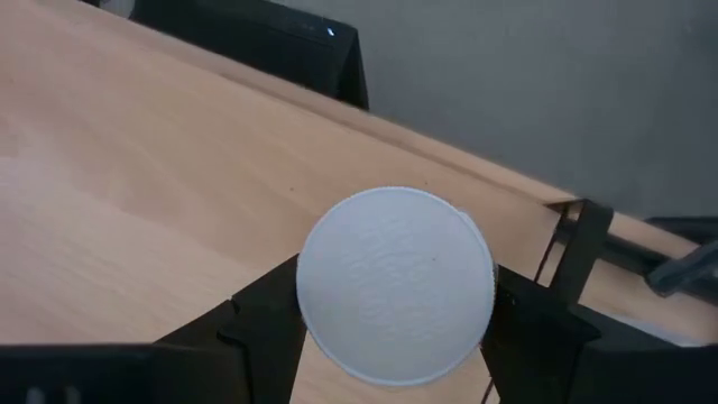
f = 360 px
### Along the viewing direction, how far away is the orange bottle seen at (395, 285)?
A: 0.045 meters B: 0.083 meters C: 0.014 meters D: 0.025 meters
B

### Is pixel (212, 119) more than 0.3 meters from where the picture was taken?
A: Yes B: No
B

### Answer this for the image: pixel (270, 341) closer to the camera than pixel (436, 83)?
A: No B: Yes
B

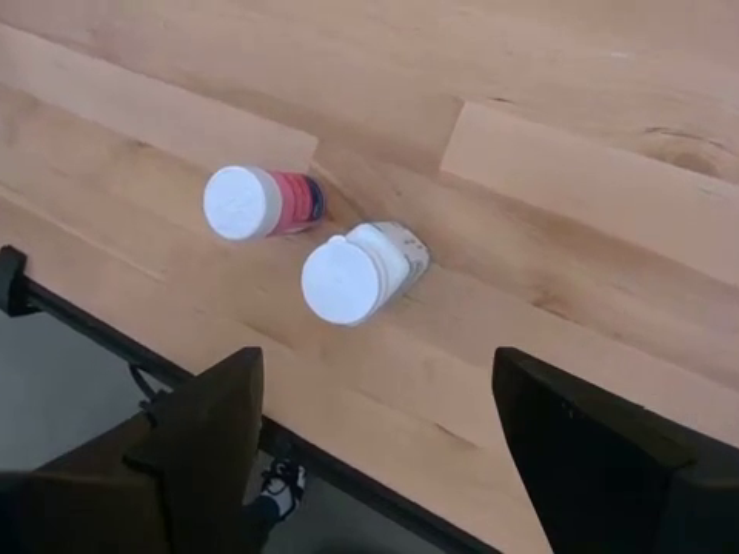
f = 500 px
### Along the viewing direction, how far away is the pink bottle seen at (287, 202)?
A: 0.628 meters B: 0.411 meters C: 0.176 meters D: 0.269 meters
D

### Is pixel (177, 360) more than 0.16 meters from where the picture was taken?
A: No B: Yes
B

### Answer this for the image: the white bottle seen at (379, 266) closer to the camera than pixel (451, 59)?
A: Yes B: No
A

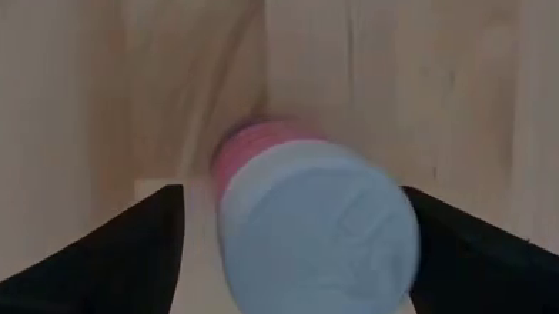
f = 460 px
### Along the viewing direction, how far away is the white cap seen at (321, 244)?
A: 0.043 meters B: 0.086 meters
B

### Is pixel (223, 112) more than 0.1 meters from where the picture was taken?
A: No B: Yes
B

